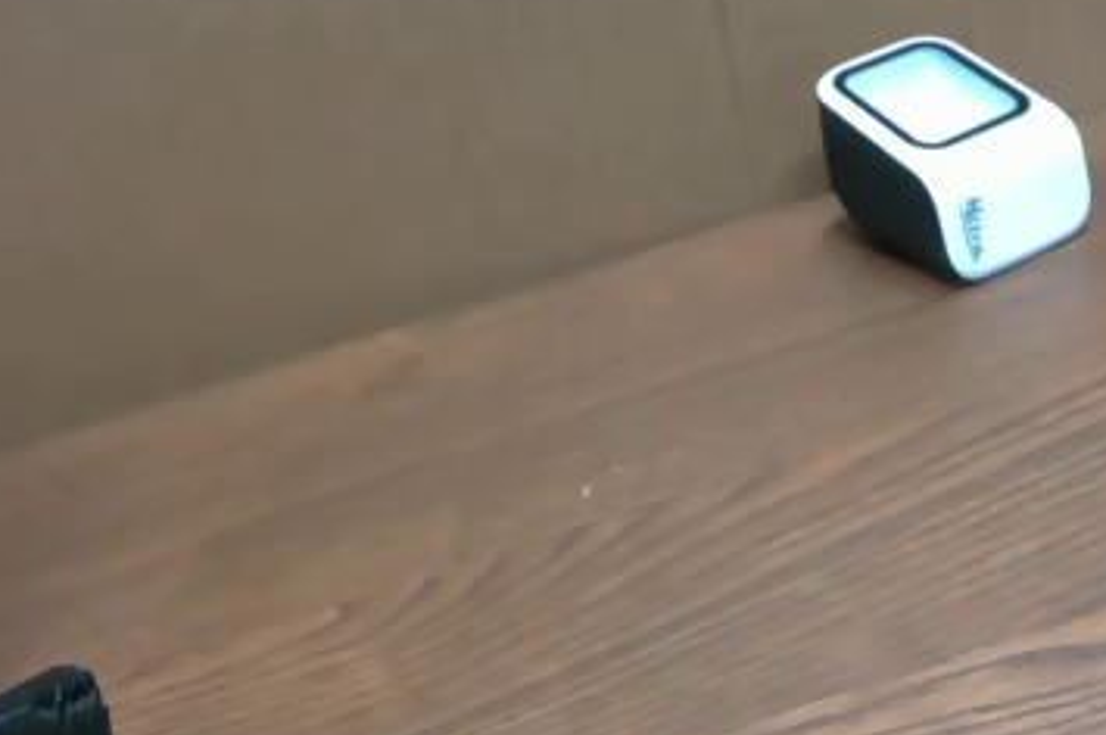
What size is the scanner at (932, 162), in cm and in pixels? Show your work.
Real size: about 11.4 cm
Edges: (842, 204), (1058, 106)
Size in the image = sqrt((1058 - 842)^2 + (204 - 106)^2) = 237 px
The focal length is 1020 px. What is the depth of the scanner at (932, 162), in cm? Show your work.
Depth = focal length * real size / size in the image = 1020 * 11.4 / 237 = 49.1 cm
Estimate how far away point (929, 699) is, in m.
0.29
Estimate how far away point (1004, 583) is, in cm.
32.4
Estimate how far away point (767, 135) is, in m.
0.61
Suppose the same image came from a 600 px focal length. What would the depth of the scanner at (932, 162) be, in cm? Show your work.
Depth = focal length * real size / size in the image = 600 * 11.4 / 237 = 28.9 cm
